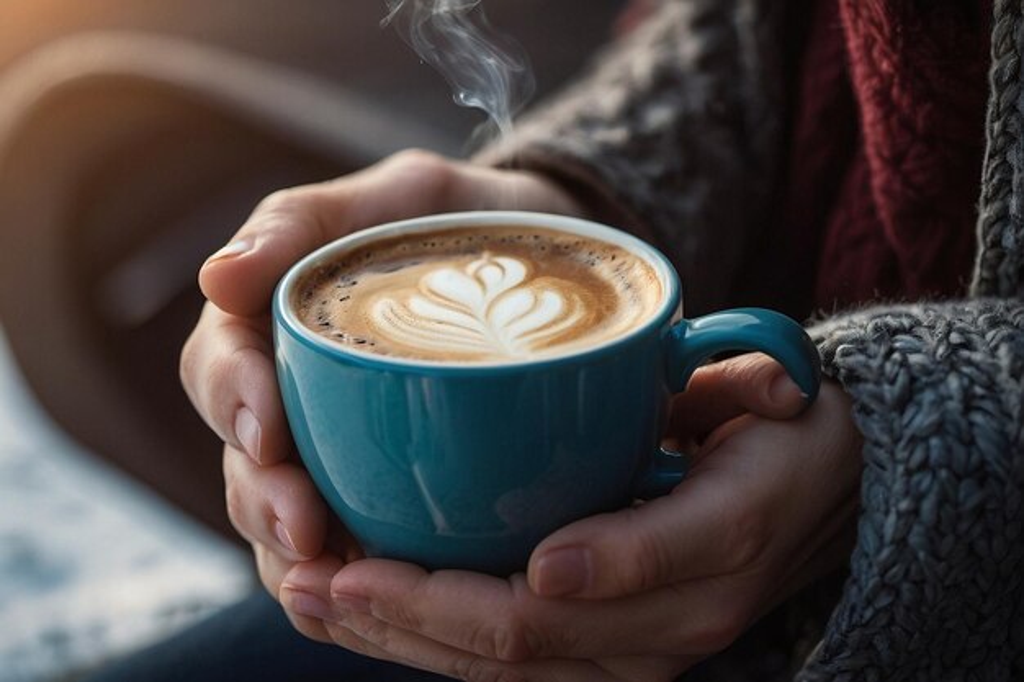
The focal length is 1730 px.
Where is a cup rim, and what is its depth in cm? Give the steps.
Pixel: (471, 219)
Edge pixels: (275, 298), (678, 275)
Apparent size = √((678 − 275)² + (298 − 275)²) = 404 px
Physical size ≈ 10.2 cm
Depth = focal length × physical size ÷ apparent size = 1730 × 10.2 ÷ 404 = 43.7 cm
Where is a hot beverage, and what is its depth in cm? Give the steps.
Pixel: (480, 295)
Edge pixels: (293, 301), (660, 288)
Apparent size = √((660 − 293)² + (301 − 288)²) = 367 px
Physical size ≈ 9.2 cm
Depth = focal length × physical size ÷ apparent size = 1730 × 9.2 ÷ 367 = 43.4 cm
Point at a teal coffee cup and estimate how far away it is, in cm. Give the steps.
Pixel: (494, 378)
Edge pixels: (288, 403), (808, 339)
Apparent size = √((808 − 288)² + (403 − 339)²) = 524 px
Physical size ≈ 12.2 cm
Depth = focal length × physical size ÷ apparent size = 1730 × 12.2 ÷ 524 = 40.3 cm
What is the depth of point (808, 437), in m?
0.42
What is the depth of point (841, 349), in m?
0.42
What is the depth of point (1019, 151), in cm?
43.0
